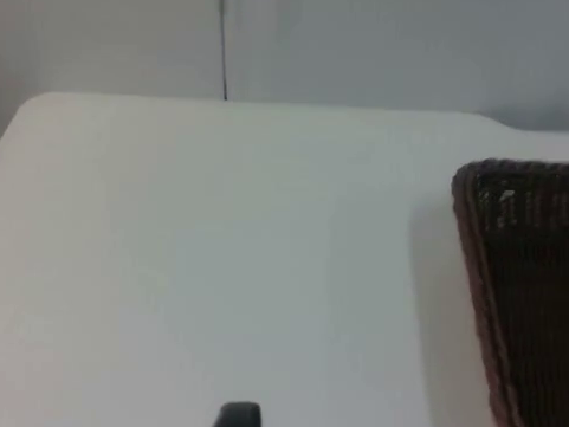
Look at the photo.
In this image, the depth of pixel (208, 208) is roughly 655 mm.
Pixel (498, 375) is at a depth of 443 mm.
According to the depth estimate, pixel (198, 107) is 784 mm from the camera.
